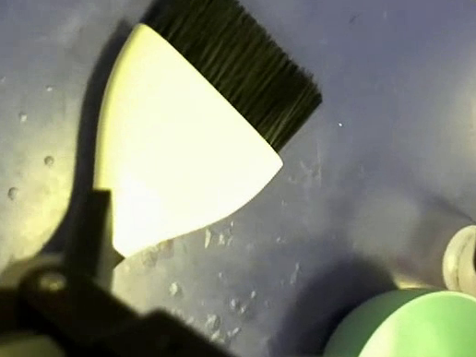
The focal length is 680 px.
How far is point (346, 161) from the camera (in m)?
0.552
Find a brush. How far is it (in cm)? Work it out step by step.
Position in the image: (211, 97)
Endpoints: (111, 73), (265, 185)
Span in pixels = √((265 − 111)² + (185 − 73)²) = 190 px
Actual span ≈ 13.8 cm
Depth = focal length × actual span / span in pixels = 680 × 13.8 / 190 = 49.4 cm
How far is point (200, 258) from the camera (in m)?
0.504
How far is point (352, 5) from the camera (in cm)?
54.1
